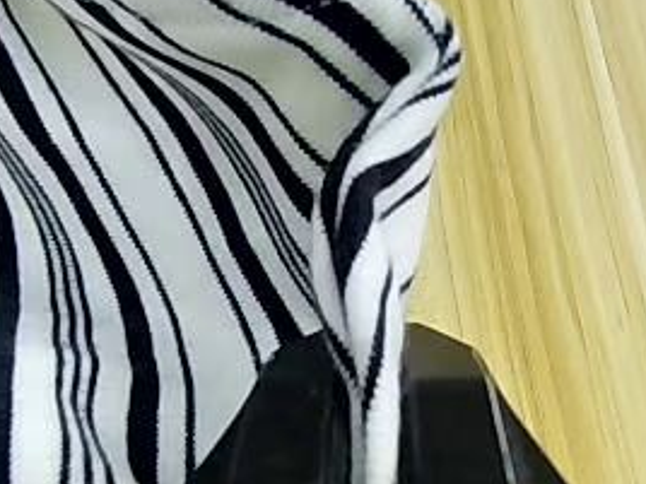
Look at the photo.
(1) Which is closer to where the photo was taken from, pixel (620,63) or pixel (102,362)?
Solution: Pixel (102,362).
